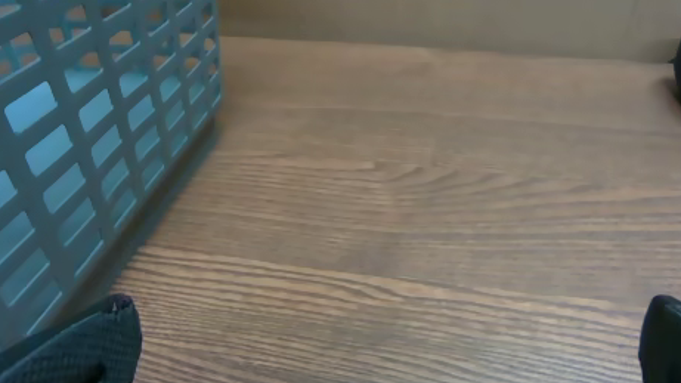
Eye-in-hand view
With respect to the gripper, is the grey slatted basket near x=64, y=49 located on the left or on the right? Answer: Left
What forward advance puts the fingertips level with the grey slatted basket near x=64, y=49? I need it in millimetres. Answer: 148 millimetres
